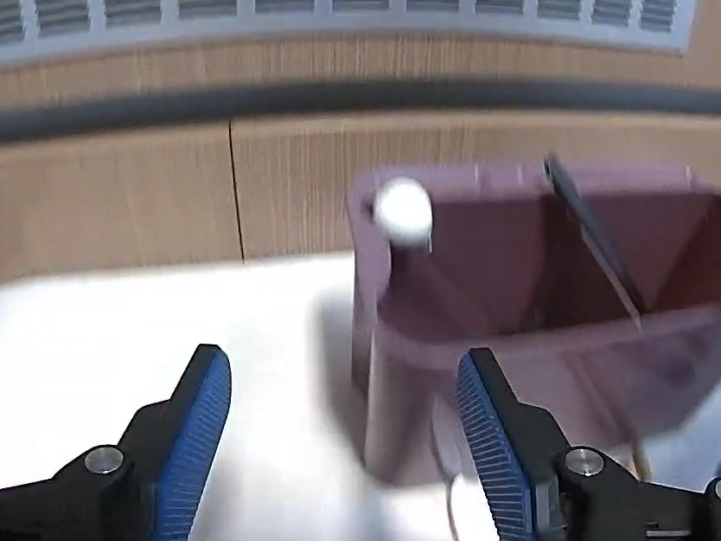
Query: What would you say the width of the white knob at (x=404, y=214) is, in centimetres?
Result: Somewhere near 2.1 centimetres.
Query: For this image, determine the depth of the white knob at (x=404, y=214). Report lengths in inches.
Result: Roughly 7.3 inches from the viewpoint.
